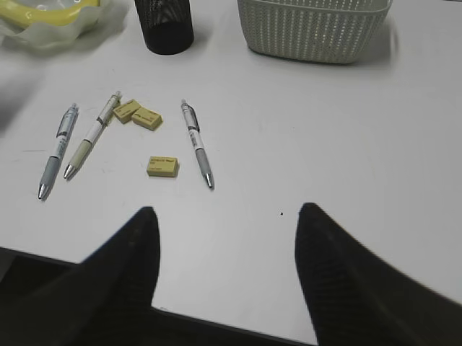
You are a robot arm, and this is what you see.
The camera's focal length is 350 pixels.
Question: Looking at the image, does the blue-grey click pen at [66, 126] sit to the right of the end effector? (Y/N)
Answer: N

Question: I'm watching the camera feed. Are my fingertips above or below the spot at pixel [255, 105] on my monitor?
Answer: below

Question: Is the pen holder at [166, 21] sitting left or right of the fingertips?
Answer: left

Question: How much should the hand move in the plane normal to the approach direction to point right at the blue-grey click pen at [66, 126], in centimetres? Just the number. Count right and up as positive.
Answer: (-19.0, -6.8)

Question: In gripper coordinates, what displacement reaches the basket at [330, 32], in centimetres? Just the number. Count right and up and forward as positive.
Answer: (13.4, 3.4, 36.9)

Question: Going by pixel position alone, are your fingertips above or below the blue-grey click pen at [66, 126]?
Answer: below

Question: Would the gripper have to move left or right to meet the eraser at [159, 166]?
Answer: left

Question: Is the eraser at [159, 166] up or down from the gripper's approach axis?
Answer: down

